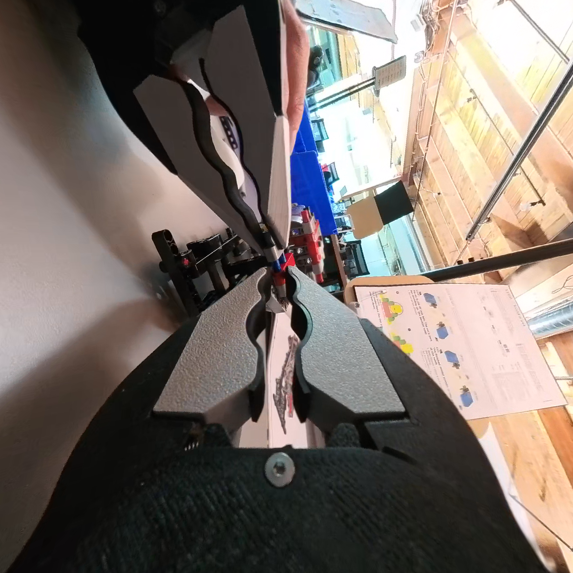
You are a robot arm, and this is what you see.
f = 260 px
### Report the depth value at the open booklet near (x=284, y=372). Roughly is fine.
Approximately 0.32 m.

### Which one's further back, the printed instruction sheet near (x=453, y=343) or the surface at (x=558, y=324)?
The surface at (x=558, y=324) sits farther back.

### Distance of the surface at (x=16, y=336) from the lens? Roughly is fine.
0.08 m, roughly.

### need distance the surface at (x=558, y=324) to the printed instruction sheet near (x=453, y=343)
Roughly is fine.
Straight line: 3.27 m.

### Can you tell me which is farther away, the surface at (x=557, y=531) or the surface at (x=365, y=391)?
The surface at (x=557, y=531) is deeper.

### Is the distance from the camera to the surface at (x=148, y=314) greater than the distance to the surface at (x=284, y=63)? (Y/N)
Y.

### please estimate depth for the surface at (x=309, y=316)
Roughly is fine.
The depth is 0.09 m.

